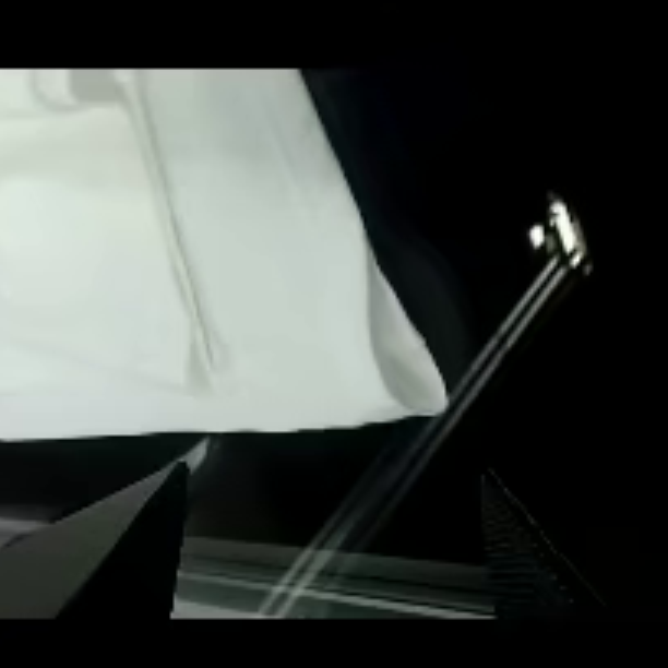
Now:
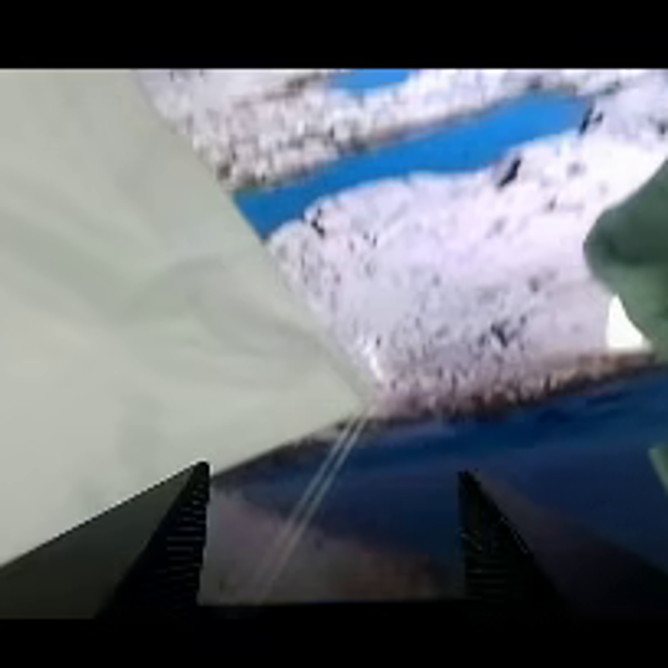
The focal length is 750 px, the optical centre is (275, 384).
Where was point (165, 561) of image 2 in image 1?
on the gripper
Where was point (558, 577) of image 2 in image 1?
on the gripper
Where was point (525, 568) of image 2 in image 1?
on the gripper
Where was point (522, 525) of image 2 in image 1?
on the gripper
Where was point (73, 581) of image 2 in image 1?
on the gripper
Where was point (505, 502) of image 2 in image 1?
on the gripper
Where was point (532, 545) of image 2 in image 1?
on the gripper
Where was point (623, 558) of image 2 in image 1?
on the gripper
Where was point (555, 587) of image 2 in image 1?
on the gripper
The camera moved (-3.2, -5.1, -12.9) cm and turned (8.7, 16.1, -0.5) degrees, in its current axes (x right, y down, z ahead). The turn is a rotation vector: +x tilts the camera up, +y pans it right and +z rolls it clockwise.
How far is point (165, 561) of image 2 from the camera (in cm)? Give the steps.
In image 1: it moves with the camera, so can't triangulate
Depth ≈ 15.3 cm
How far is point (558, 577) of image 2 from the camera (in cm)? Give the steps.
In image 1: it moves with the camera, so can't triangulate
Depth ≈ 12.8 cm
